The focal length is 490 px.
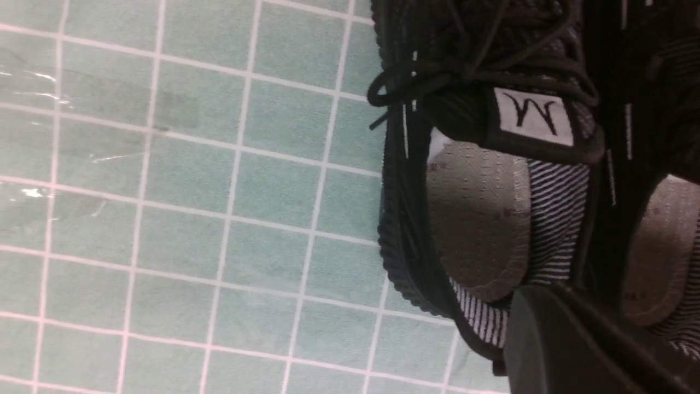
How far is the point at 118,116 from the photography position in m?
0.272

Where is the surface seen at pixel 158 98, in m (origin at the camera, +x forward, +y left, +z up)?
(0.272, 0.107, 0.057)

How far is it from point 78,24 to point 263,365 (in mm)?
216

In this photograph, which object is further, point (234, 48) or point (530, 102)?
point (234, 48)

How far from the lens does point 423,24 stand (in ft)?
0.636

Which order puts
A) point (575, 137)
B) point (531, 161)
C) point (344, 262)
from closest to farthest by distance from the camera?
point (575, 137) → point (531, 161) → point (344, 262)

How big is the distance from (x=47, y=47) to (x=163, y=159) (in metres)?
0.083

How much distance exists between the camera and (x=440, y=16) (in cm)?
18.5

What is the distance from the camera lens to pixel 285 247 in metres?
0.288

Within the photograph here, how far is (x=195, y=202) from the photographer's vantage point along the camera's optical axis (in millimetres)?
282

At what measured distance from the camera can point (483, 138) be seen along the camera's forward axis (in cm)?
15.4

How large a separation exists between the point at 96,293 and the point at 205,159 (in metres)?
0.101

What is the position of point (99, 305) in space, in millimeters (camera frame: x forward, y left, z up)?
(288, 147, -59)

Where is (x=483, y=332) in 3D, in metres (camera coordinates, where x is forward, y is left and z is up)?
(0.196, -0.051, -0.051)

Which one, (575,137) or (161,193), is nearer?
(575,137)

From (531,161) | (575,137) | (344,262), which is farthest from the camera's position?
(344,262)

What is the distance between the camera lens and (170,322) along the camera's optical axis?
0.292 m

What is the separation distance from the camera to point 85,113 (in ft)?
0.890

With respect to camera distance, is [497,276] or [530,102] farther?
[497,276]

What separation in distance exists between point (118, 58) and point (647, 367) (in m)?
0.275

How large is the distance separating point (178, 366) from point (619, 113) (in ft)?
0.896

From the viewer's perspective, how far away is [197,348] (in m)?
0.295

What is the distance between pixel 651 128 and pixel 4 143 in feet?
1.055
